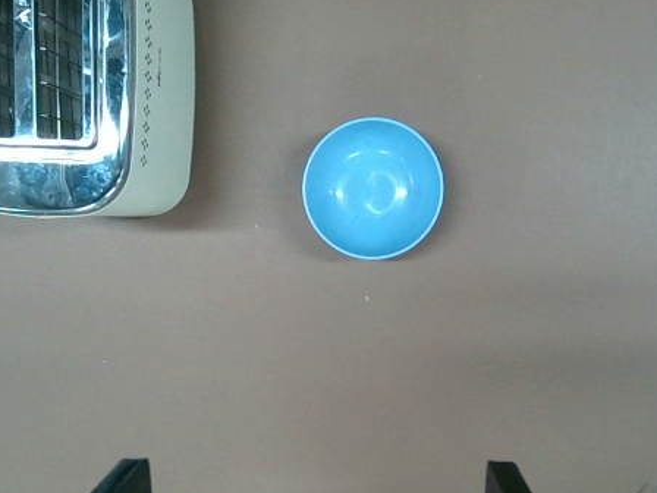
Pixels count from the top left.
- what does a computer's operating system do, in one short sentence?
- it manages the computer's hardware and lets other programs run on it.
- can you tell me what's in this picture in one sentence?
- a shiny blue bowl sits on a plain greyish-brown surface, with part of a cream and chrome toaster in the top left corner and two dark gripper tips at the bottom edge.
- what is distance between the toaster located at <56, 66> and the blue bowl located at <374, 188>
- About 29.8 centimetres.
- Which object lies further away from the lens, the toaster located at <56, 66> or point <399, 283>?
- Farther: point <399, 283>
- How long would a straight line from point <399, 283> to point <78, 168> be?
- I'd say 33.0 centimetres.
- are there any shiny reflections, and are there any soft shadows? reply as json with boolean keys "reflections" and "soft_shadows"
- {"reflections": true, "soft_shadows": true}
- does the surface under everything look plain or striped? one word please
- plain
